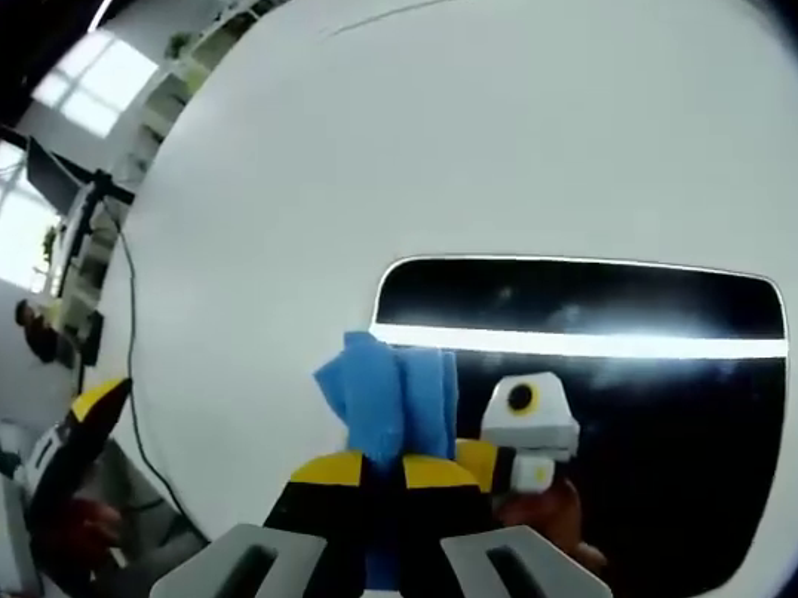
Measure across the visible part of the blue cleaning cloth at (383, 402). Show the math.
Physical size ≈ 5.3 cm
Endpoints: (325, 399), (456, 406)
Size in the image = sqrt((456 - 325)^2 + (406 - 399)^2) = 131 px
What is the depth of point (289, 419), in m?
0.166
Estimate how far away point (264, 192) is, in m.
0.239
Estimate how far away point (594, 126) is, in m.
0.122
